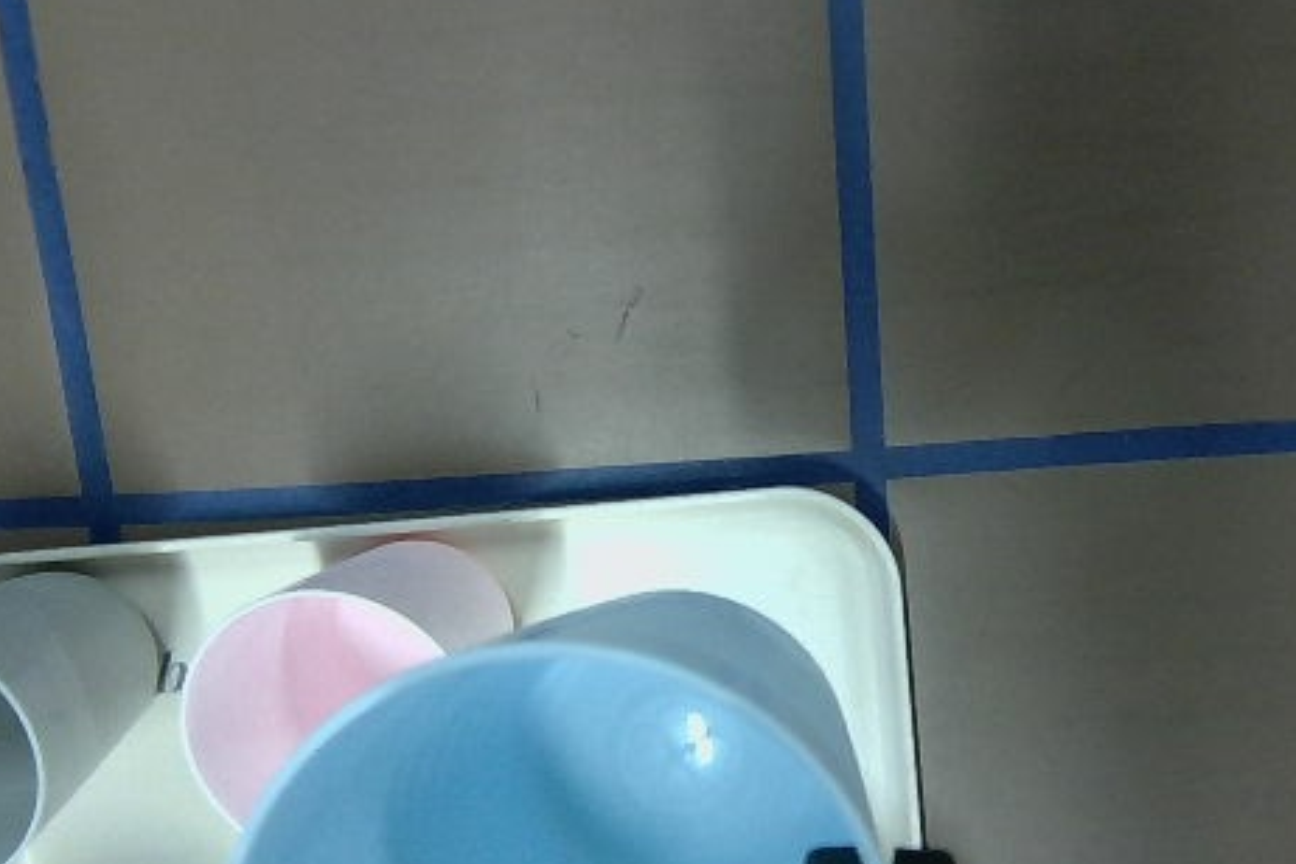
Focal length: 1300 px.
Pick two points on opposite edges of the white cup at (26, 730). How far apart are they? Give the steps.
Actual span: about 7.7 cm
Edges: (26, 576), (26, 842)
Span in the image = 842 - 576 = 266 px
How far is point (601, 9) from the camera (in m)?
0.37
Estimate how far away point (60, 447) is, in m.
0.40
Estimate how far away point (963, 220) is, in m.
0.38
